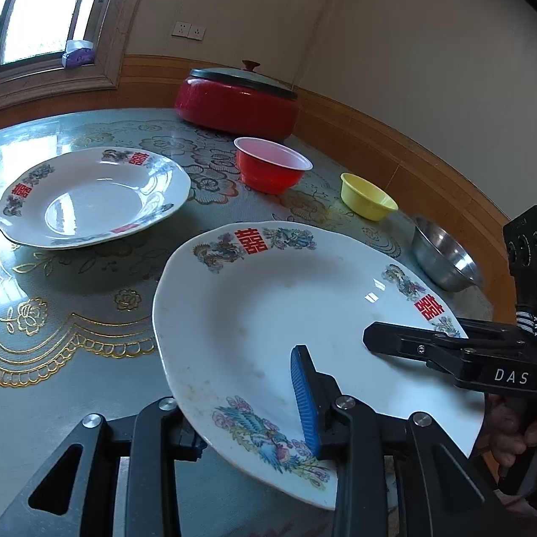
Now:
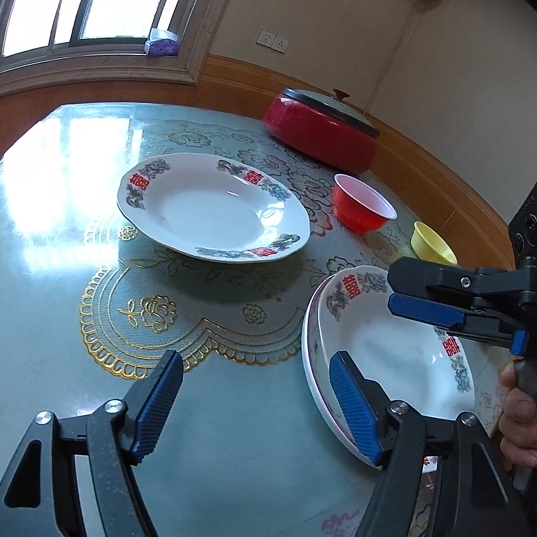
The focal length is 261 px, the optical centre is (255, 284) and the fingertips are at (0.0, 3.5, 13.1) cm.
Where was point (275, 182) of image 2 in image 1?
[160, 158]
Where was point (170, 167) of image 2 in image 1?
[54, 169]
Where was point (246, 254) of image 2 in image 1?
[104, 234]
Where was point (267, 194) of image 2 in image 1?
[151, 171]
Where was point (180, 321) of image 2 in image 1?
[51, 320]
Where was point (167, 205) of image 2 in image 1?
[48, 206]
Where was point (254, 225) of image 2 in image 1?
[134, 205]
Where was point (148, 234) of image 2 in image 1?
[14, 238]
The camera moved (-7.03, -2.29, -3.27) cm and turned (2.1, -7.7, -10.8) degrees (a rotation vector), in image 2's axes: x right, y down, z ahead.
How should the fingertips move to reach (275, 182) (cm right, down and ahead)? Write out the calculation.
Same point in image 1: (160, 158)
Lens distortion: too large to triangulate
Estimated depth ≈ 31.4 cm
Right of the camera ≈ 2.5 cm
Down from the camera ≈ -13.0 cm
Offset = (right, down, depth) − fingertips = (2.5, -13.0, 31.4) − (0.0, 3.5, 13.1) = (2.5, -16.5, 18.3) cm
Between the fingers? no
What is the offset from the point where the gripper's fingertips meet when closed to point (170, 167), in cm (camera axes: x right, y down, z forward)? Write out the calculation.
Same point in image 1: (54, 169)
Lens distortion: too large to triangulate
Estimated depth ≈ 27.5 cm
Right of the camera ≈ -10.0 cm
Down from the camera ≈ -13.9 cm
Offset = (right, down, depth) − fingertips = (-10.0, -13.9, 27.5) − (0.0, 3.5, 13.1) = (-10.0, -17.4, 14.4) cm
Between the fingers? no
